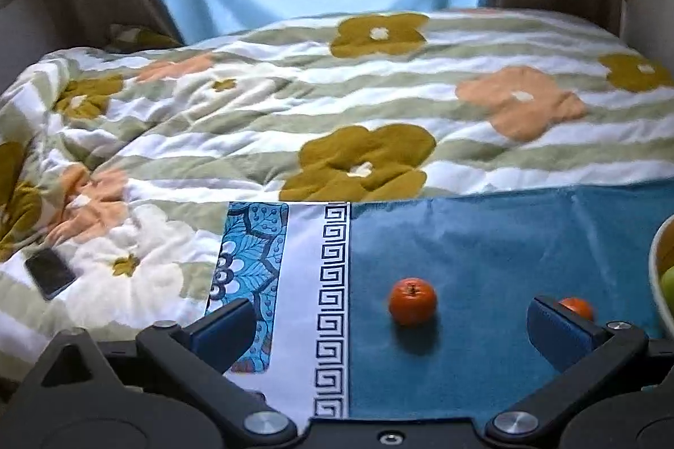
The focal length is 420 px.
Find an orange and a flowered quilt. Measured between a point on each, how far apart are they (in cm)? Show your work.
Orange: pixel (413, 299), depth ~ 32.5 cm
Flowered quilt: pixel (113, 161), depth ~ 83.7 cm
Offset in the image plane ~ 69.3 cm
Depth offset = 83.7 - 32.5 = 51.2 cm
Straight-line distance = sqrt(offset in the image plane**2 + depth offset**2) = sqrt(69.3**2 + 51.2**2) = 86.2 cm
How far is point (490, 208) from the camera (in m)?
0.424
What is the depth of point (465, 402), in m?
0.288
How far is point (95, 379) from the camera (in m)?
0.065
